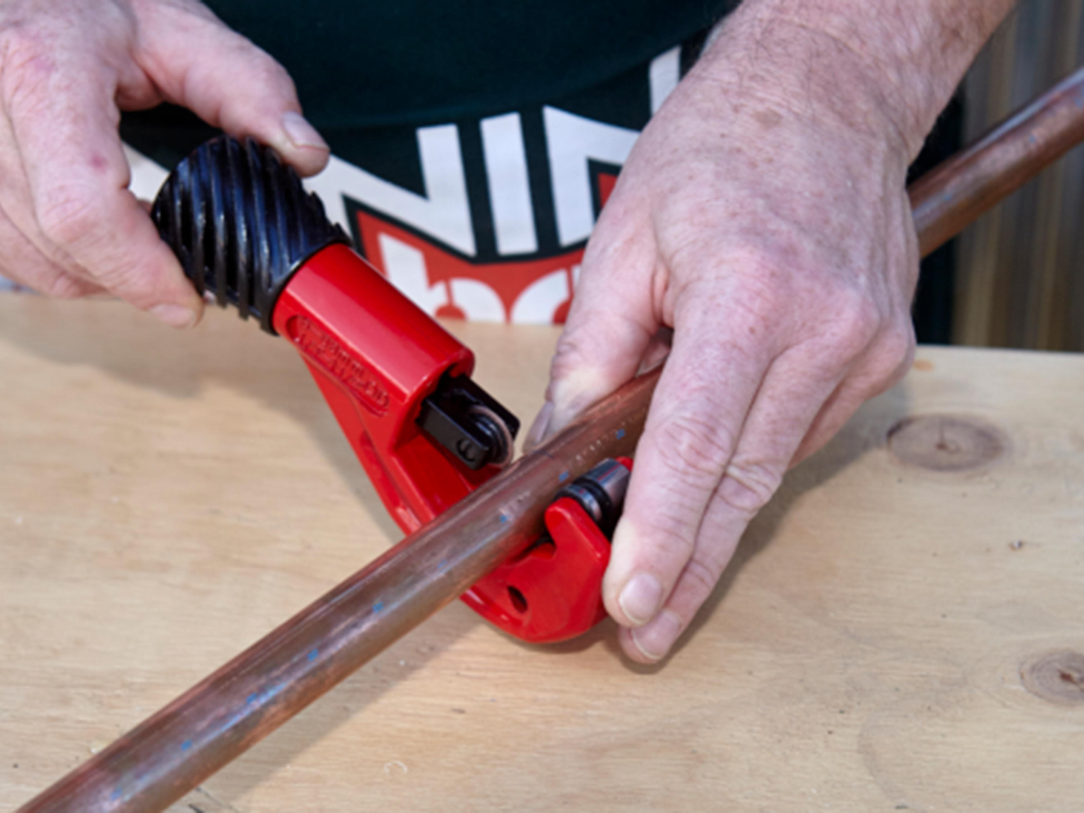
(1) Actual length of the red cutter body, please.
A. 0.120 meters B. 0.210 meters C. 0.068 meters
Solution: A
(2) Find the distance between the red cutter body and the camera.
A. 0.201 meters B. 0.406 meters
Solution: B
